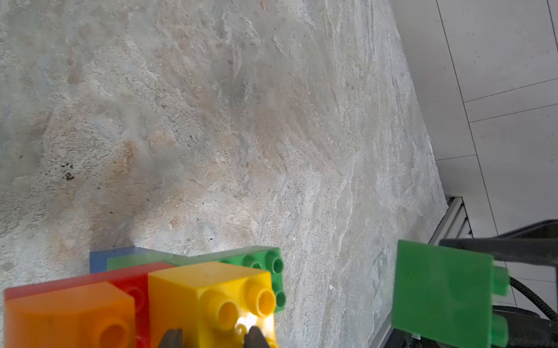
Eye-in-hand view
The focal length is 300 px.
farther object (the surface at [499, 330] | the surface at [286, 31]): the surface at [286, 31]
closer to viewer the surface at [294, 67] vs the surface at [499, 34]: the surface at [294, 67]
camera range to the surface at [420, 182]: 58.8 centimetres
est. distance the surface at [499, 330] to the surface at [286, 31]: 31.3 centimetres
